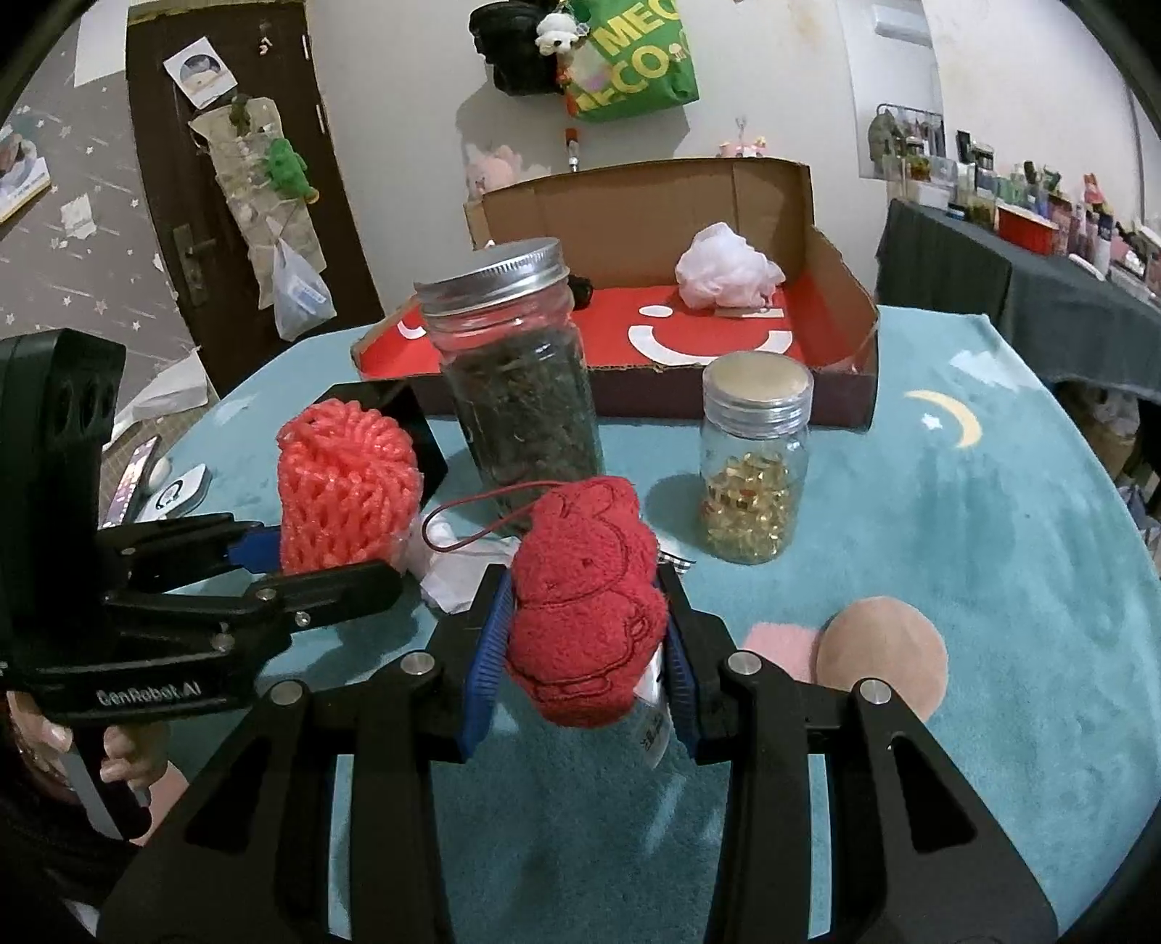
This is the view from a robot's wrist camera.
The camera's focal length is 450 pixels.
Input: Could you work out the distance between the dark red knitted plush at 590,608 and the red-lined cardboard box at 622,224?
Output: The distance is about 43.4 centimetres.
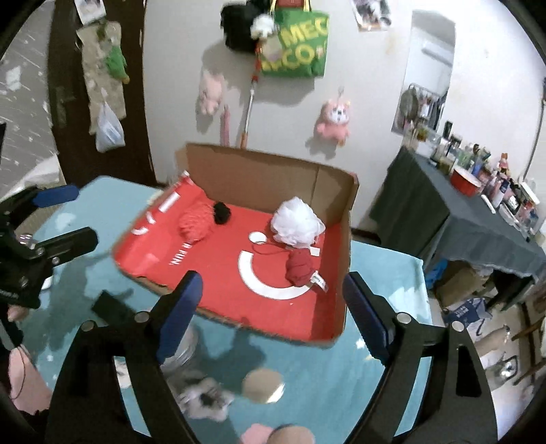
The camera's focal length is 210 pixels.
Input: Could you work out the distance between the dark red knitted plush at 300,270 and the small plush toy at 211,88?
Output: The distance is about 116.2 centimetres.
